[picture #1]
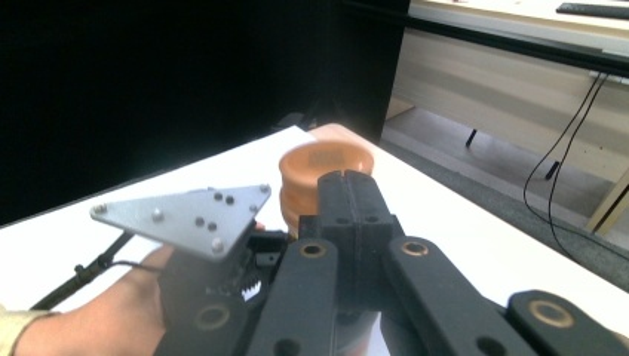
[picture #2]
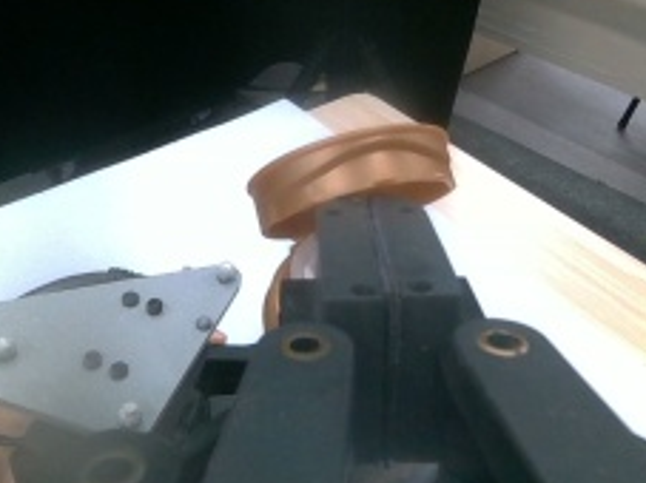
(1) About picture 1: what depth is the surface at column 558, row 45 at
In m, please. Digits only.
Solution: 0.834
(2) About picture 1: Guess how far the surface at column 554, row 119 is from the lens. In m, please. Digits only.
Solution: 1.218
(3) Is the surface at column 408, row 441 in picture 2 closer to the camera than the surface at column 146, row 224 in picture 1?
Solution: Yep.
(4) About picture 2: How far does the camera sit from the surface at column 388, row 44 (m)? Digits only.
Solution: 1.351
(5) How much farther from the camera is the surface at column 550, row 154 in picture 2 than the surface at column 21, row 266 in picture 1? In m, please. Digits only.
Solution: 1.351
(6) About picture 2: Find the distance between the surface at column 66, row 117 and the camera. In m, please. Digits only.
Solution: 1.007
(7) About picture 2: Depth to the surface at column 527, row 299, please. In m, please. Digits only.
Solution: 0.428
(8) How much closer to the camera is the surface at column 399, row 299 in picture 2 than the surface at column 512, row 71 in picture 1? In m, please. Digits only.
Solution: 1.168
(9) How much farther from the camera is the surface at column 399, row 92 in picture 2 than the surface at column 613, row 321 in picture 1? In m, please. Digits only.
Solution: 1.130
